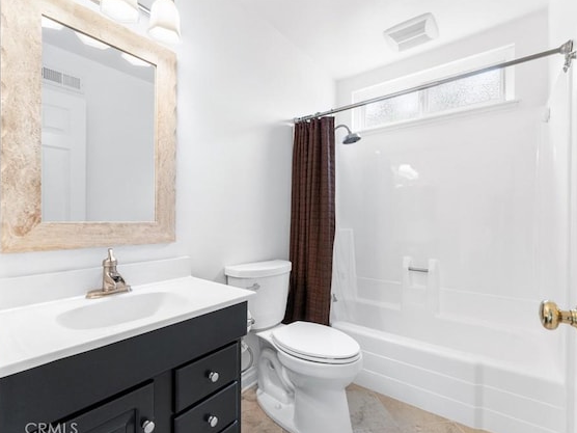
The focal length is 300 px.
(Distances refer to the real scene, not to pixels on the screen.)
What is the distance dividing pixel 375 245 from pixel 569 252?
1.47 meters

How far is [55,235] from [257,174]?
1.16m

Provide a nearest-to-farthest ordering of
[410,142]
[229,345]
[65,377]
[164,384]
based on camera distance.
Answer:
[65,377] < [164,384] < [229,345] < [410,142]

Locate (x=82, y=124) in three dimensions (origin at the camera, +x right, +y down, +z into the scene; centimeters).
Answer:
(-81, -36, 113)

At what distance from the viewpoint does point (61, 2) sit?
104 cm

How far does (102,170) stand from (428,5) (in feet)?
6.70

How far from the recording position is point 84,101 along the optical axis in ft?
3.72

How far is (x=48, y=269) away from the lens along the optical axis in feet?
3.35

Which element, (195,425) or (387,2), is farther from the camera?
(387,2)

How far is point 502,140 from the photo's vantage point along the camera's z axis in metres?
2.12

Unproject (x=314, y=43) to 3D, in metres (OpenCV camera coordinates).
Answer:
(0.19, -1.28, 2.22)

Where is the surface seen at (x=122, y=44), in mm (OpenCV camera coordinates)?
(-696, -721, 1216)

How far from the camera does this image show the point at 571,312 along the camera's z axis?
0.62 meters

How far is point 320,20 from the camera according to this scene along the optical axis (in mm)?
1969

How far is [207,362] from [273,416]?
869mm

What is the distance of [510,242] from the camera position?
6.88ft

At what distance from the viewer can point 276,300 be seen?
69.8 inches

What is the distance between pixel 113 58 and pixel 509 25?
2441mm

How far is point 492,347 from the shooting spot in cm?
210

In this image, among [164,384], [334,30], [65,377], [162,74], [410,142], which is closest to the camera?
[65,377]

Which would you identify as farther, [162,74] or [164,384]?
[162,74]

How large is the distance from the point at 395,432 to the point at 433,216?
1.47m

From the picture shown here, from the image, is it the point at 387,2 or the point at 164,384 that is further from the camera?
the point at 387,2
